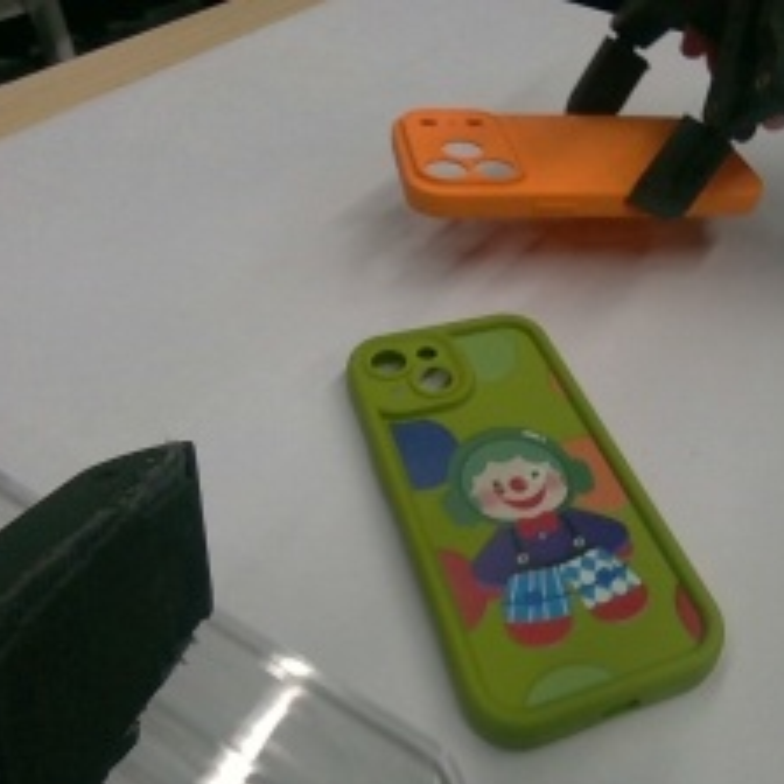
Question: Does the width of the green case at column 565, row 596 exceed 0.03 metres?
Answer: yes

